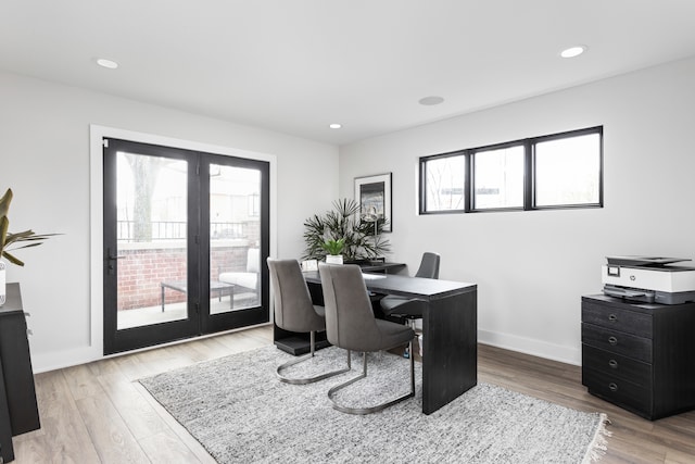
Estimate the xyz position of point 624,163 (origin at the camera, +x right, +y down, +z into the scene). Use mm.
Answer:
(2326, -574, 3133)

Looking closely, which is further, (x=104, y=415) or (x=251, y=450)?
(x=104, y=415)

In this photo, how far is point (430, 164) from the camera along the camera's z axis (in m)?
4.72

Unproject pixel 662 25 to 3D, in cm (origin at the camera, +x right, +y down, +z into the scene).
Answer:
(201, -131, 238)

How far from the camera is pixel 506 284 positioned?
3.90 meters

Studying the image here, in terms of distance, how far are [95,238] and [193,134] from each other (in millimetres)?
1488

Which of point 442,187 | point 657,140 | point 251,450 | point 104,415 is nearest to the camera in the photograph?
point 251,450

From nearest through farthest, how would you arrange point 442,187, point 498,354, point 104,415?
point 104,415, point 498,354, point 442,187

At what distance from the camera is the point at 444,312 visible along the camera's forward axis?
2537 millimetres

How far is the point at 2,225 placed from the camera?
2121mm

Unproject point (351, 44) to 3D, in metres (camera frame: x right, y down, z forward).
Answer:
(0.03, -1.32, 2.63)

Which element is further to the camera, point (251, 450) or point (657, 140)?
point (657, 140)

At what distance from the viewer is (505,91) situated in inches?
139

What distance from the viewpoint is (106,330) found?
3.60 meters

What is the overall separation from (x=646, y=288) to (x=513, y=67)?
74.8 inches

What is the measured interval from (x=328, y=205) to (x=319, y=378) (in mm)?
3040

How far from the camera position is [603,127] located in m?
3.27

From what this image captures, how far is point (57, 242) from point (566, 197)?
15.4 ft

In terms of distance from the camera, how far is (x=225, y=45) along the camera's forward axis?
263 centimetres

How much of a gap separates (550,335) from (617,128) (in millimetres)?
1939

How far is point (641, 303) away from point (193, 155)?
4.29 m

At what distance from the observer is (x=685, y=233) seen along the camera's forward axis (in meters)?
2.82
